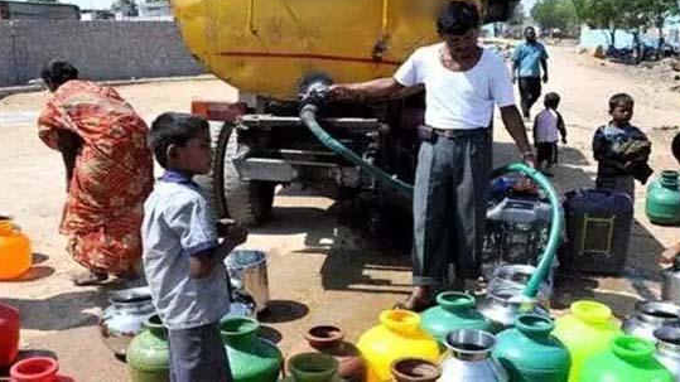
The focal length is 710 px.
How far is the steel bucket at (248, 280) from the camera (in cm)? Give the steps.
Edges: (251, 249), (256, 312)
Physical size ≈ 36.8 cm
Size in pixels = √((256 − 251)² + (312 − 249)²) = 63 px
Depth = focal length × physical size / size in pixels = 710 × 36.8 / 63 = 414.7 cm
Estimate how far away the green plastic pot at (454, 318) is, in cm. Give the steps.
Edges: (421, 324), (477, 308)
Physical size ≈ 24.7 cm
Size in pixels = √((477 − 421)² + (324 − 308)²) = 58 px
Depth = focal length × physical size / size in pixels = 710 × 24.7 / 58 = 302.4 cm
